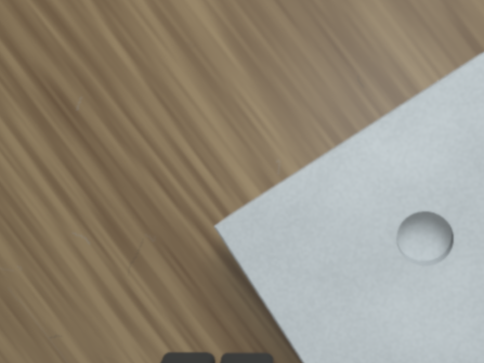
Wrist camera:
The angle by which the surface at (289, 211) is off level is 0°.
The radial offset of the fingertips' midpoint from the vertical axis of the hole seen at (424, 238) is 1.5 inches.
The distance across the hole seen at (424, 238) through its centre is 0.4 inches.
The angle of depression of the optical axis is 75°.
